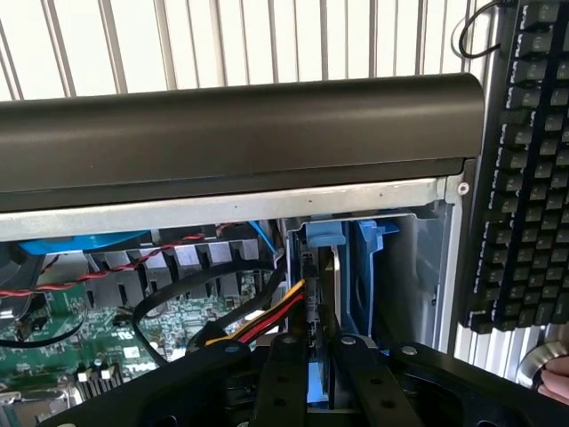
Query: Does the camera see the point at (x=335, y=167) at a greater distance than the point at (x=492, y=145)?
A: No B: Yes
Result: A
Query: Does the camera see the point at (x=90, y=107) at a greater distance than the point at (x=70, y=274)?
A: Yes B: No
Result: B
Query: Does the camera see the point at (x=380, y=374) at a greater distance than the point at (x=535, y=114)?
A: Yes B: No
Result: B
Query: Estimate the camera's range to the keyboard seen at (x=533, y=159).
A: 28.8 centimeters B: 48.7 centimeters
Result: A
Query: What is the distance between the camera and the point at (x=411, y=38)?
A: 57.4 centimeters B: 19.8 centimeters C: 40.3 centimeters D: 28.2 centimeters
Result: D
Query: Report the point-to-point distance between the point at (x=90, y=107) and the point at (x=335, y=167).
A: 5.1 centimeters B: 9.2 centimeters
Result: B
